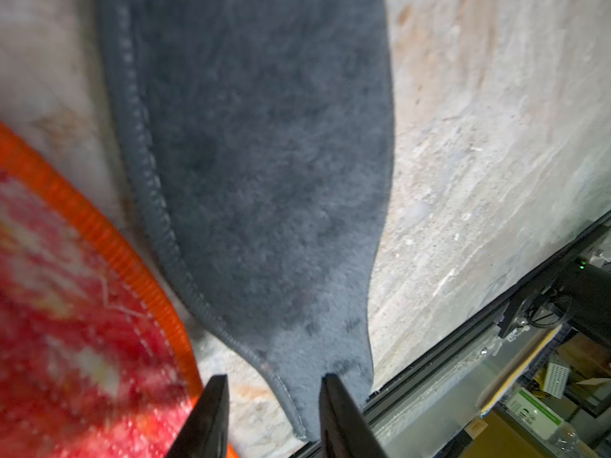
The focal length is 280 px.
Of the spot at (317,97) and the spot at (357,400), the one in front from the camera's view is the spot at (317,97).
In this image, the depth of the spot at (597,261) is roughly 0.43 m.
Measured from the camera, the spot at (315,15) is 0.06 m away.
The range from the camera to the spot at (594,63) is 0.17 m.
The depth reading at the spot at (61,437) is 0.07 m.
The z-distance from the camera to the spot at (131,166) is 0.06 m.
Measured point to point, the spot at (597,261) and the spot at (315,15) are 0.55 m apart.
